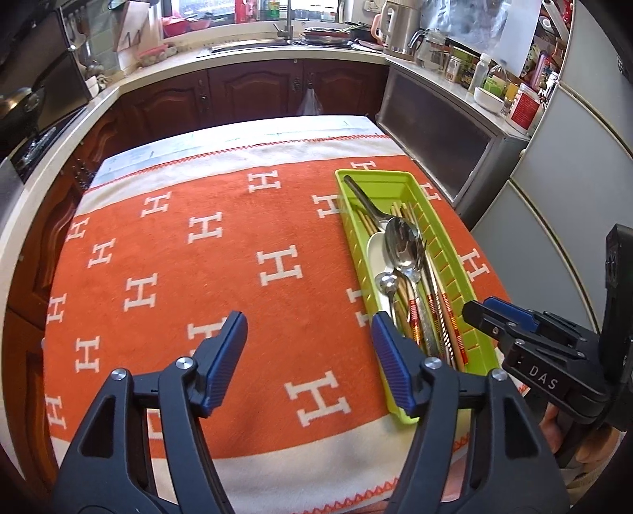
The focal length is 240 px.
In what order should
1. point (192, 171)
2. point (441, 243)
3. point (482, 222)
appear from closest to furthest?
point (441, 243) < point (192, 171) < point (482, 222)

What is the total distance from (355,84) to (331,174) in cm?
78.6

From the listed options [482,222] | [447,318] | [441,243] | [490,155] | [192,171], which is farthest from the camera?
[482,222]

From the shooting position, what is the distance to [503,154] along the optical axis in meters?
0.492

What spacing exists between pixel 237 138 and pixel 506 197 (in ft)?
2.336

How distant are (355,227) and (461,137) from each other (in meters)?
0.650

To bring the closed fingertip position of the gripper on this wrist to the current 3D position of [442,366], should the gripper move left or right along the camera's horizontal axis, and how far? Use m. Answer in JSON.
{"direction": "right", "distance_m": 0.048}

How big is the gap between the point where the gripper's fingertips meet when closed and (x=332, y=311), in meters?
0.121

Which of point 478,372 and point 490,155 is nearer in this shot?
point 478,372

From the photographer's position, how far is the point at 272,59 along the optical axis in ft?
2.282

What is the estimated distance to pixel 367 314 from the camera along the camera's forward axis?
243 millimetres

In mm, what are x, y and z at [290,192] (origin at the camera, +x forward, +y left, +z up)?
(345, 28, 81)

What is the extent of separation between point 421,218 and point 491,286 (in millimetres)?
145

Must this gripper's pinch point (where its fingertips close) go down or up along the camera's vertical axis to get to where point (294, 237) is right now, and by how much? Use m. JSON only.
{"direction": "up", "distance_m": 0.049}

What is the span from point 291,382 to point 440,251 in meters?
0.224

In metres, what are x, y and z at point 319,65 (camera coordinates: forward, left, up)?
(0.759, -0.038, 0.722)

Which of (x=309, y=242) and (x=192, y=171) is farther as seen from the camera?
(x=192, y=171)

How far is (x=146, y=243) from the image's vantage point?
0.901 ft

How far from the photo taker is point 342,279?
268mm

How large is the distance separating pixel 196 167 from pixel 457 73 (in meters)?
1.020

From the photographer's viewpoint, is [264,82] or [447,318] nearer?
[447,318]

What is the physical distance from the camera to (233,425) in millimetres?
170

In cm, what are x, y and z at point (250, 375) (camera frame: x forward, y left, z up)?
(20.1, 5.5, -11.9)

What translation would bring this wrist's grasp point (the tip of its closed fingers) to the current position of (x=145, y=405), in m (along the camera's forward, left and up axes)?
(-0.071, 0.059, -0.022)

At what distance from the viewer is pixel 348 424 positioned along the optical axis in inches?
7.00

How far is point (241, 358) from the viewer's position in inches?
8.26

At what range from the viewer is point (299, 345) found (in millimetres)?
222
